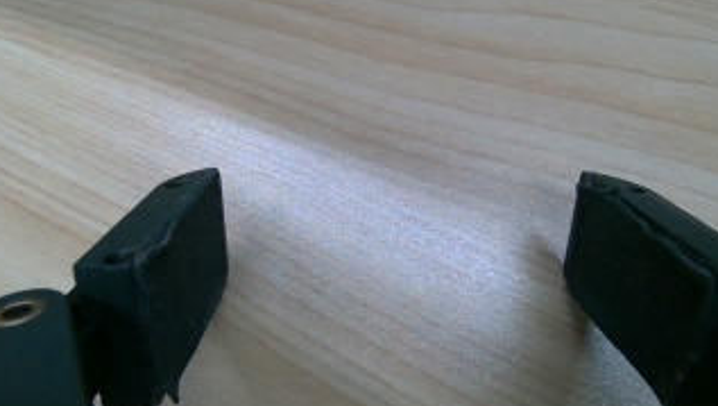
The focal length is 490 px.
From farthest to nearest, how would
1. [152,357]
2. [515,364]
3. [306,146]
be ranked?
[306,146] > [515,364] > [152,357]

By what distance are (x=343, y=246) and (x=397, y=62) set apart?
0.176 feet

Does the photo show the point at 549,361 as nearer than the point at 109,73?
Yes

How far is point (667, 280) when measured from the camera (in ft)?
0.226

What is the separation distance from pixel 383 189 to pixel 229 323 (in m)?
0.044

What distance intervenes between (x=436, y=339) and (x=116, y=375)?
0.058 metres

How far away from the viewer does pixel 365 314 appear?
10.1 cm

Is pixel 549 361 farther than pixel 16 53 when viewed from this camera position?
No

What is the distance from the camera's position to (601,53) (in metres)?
0.132

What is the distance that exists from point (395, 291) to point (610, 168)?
60 millimetres

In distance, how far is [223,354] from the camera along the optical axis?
0.320ft

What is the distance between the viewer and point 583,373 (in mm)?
97

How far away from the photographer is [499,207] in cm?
11.2

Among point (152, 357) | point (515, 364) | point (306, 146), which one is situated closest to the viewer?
point (152, 357)

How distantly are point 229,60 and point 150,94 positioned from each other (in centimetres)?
2.2

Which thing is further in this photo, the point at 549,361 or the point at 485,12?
the point at 485,12

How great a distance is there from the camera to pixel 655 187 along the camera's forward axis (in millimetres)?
115

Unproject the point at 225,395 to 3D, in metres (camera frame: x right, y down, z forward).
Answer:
(-0.025, 0.036, 0.094)

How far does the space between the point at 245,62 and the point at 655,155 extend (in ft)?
0.347

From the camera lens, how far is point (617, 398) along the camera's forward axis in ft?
0.310

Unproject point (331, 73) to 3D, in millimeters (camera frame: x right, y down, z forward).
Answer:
(-7, -34, 128)

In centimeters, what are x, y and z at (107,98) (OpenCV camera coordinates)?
(-6.4, -2.7, 12.4)

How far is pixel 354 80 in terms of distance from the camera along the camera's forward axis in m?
0.127
